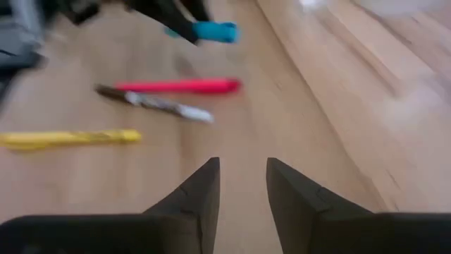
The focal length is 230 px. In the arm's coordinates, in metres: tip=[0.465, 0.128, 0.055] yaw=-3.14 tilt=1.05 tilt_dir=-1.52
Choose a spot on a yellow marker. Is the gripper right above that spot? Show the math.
Yellow marker: at (17, 140)
Spot straight below the gripper: (246, 214)
Error right in the image ≈ -0.202 m
Error up in the image ≈ 0.065 m
Image right, in the arm's axes = (cos(yaw), sin(yaw)) = (cos(-3.14), sin(-3.14)) = (-1.000, -0.002)
Image up, in the arm's axes = (-sin(yaw), cos(yaw)) = (0.002, -1.000)
Move = error right × image right + error up × image up = -0.202 × (-1.000, -0.002) + 0.065 × (0.002, -1.000) = (0.202, -0.065) m
Target = tip + move = (0.465, 0.128) + (0.202, -0.065) = (0.667, 0.063) m
Length of the move = √(0.202² + (-0.065)²) = 0.212 m
Lined up (within 0.02 m)? 0.212 ≥ 0.02, so no
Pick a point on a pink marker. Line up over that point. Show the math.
Pink marker: at (213, 85)
Spot straight below the gripper: (246, 214)
Error right in the image ≈ -0.026 m
Error up in the image ≈ 0.126 m
Image right, in the arm's axes = (cos(yaw), sin(yaw)) = (cos(-3.14), sin(-3.14)) = (-1.000, -0.002)
Image up, in the arm's axes = (-sin(yaw), cos(yaw)) = (0.002, -1.000)
Move = error right × image right + error up × image up = -0.026 × (-1.000, -0.002) + 0.126 × (0.002, -1.000) = (0.026, -0.126) m
Target = tip + move = (0.465, 0.128) + (0.026, -0.126) = (0.491, 0.002) m
Length of the move = √(0.026² + (-0.126)²) = 0.129 m
Lined up to begin with (within 0.02 m)? 0.129 ≥ 0.02, so no
